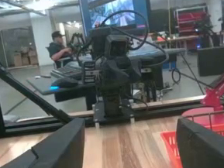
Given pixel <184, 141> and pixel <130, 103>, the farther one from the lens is pixel <130, 103>.
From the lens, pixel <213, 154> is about 7.7 centimetres away.
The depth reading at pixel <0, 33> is 432.9 centimetres.
